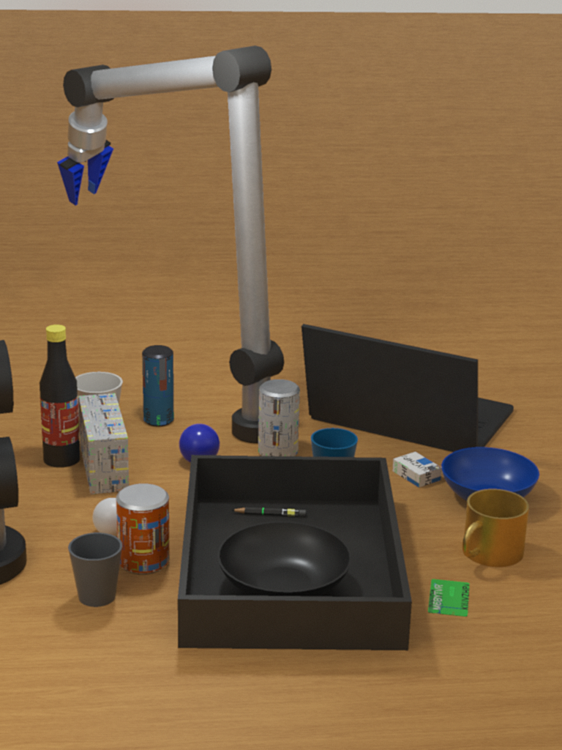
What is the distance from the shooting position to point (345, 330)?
2.820 meters

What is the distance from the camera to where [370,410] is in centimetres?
236.5

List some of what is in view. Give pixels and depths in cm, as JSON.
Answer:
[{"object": "laptop", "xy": [397, 390], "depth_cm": 231.2}, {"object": "can", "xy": [143, 528], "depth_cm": 193.3}]

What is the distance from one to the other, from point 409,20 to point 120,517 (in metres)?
4.641

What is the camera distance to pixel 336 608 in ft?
5.864

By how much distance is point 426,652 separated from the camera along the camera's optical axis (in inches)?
71.39

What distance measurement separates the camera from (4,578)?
193.2 centimetres

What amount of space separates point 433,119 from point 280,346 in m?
1.961

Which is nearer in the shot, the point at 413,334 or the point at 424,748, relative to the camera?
the point at 424,748

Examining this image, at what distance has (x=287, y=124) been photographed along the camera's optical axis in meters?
4.372

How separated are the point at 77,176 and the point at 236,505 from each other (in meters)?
0.703

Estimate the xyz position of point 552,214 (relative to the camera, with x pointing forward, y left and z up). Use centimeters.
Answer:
(356.9, -69.7, 41.0)

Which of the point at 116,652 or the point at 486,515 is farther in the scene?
the point at 486,515

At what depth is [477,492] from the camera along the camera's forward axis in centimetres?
204.5

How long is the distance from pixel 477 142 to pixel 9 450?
2.644m

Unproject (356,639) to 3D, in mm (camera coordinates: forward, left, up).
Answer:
(1808, -98, -343)

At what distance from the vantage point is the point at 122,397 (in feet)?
8.220

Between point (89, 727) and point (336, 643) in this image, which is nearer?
point (89, 727)
